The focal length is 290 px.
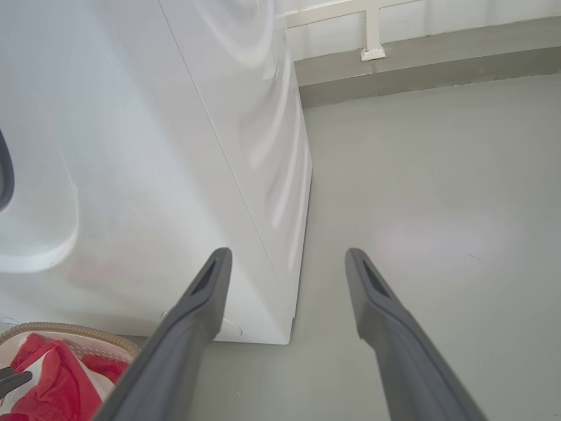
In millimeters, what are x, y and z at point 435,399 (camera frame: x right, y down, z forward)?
(31, 38, 54)

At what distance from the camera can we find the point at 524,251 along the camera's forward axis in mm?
460

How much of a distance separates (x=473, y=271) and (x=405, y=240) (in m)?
0.118

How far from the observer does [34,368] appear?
33.0 cm

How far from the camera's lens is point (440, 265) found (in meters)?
0.478

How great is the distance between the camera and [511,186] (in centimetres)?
56.9

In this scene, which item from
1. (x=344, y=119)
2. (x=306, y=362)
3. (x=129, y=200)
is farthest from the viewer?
(x=344, y=119)

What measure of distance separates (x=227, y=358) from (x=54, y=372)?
226 mm

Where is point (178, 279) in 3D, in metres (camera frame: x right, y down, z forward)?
(-0.110, 0.074, 0.302)

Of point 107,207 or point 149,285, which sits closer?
point 107,207

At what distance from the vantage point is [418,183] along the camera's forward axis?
633 mm

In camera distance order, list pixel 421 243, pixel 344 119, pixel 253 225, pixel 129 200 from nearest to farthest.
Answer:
pixel 129 200
pixel 253 225
pixel 421 243
pixel 344 119

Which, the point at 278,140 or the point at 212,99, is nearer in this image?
the point at 212,99

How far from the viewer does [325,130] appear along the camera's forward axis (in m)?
0.881

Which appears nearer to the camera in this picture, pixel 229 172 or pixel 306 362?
pixel 229 172

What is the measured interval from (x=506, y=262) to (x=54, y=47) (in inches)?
23.43

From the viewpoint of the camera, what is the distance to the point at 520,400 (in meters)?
0.318

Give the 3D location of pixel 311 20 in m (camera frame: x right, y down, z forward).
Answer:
(0.097, -0.611, 0.963)

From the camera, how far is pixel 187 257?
269mm

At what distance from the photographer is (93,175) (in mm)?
209

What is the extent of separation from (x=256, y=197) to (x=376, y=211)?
371 millimetres

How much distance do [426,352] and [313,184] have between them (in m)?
0.655

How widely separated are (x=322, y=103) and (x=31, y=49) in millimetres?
929
